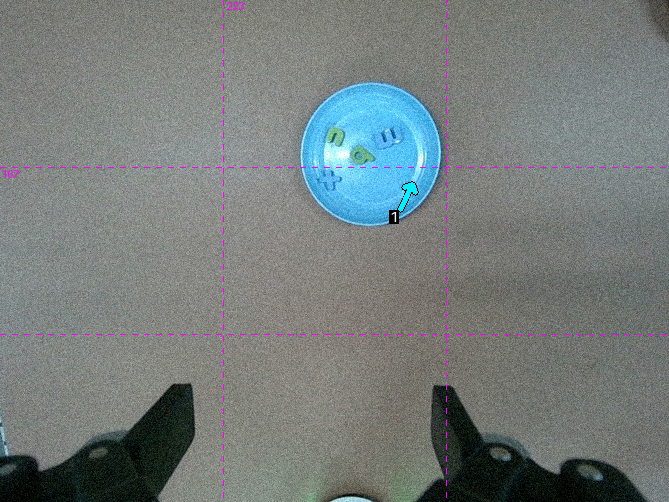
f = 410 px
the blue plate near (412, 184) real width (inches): 7.9
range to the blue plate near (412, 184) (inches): 23.3
